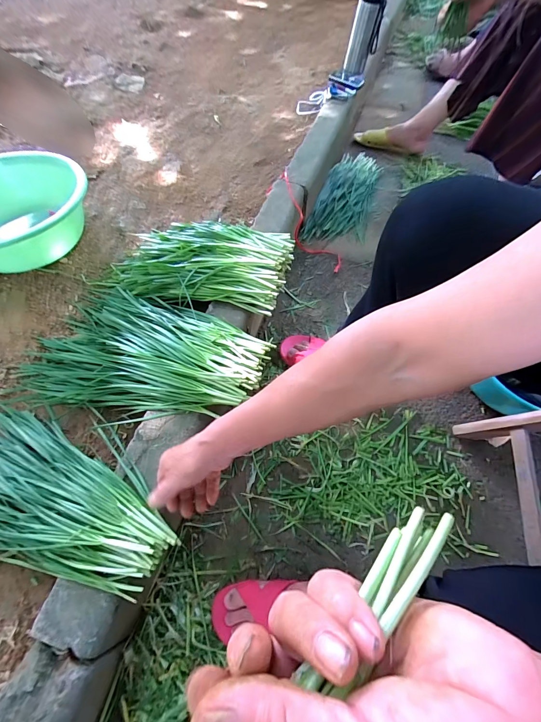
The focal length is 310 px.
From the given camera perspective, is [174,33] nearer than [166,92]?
No

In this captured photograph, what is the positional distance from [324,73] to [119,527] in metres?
1.64

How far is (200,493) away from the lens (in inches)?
16.73

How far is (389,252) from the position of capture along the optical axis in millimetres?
372

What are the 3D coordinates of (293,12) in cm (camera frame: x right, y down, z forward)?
(10.6, -158.4, 141.2)

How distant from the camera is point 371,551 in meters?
0.56

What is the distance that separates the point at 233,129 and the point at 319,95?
1.256 feet

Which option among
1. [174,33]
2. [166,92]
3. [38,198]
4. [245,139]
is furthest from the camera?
[174,33]

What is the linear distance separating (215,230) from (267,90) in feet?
3.03

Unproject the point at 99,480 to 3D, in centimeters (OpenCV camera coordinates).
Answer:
(-24.2, 16.9, 44.0)

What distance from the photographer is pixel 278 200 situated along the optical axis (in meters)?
0.81

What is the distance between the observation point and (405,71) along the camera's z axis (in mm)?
1384

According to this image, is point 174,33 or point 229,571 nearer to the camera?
point 229,571

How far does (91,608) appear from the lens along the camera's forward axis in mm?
390

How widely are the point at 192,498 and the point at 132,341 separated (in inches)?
11.91

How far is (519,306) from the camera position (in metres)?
0.18

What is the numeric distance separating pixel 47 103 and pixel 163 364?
1.14m

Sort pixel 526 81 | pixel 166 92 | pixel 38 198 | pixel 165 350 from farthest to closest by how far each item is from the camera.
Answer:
pixel 166 92, pixel 38 198, pixel 526 81, pixel 165 350

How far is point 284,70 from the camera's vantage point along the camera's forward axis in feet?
4.08

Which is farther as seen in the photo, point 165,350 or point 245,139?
point 245,139

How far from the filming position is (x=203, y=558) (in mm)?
552

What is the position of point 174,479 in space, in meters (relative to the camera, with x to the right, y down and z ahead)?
(-0.110, 0.136, 0.355)

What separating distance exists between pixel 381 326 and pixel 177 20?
1900mm
